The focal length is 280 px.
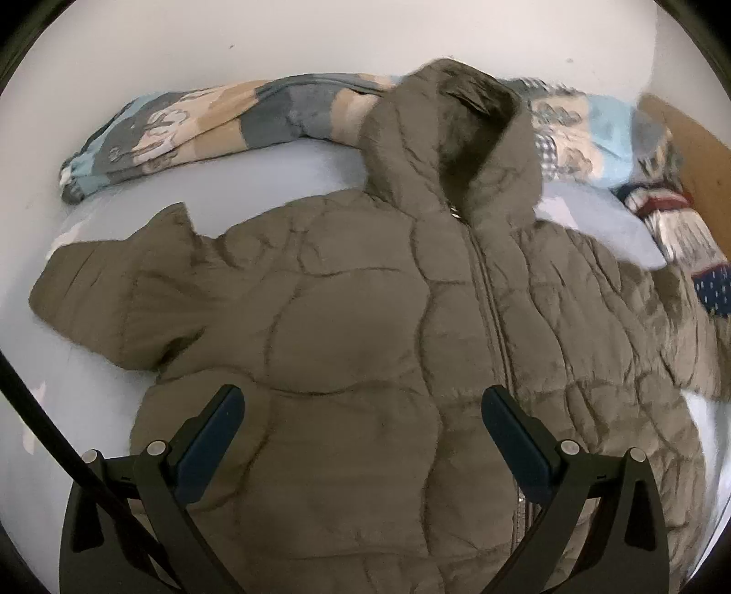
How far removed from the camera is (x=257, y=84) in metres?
0.387

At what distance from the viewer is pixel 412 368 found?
7.07 inches

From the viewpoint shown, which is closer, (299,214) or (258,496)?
(258,496)

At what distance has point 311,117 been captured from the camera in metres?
0.421

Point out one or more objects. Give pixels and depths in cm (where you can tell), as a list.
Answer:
- pale blue bed (82, 411)
- patchwork blanket (205, 123): 39.3 cm
- olive quilted hooded jacket (365, 297): 21.0 cm

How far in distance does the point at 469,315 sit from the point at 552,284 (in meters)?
0.107

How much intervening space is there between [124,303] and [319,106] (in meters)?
0.430

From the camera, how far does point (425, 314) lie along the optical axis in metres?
0.206

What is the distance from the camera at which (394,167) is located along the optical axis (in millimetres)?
273

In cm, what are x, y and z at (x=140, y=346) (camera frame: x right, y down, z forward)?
(-17.1, 3.1, 16.4)

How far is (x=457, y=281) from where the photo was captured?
22.9 cm

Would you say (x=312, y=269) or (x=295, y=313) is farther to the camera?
(x=312, y=269)

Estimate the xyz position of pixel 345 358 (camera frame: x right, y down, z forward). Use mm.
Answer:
(-12, 34, 181)

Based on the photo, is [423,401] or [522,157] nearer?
[423,401]

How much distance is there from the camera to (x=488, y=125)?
0.332 metres

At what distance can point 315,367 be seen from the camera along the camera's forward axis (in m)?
0.177

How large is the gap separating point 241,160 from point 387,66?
609 millimetres

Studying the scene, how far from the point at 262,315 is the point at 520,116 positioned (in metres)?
0.391
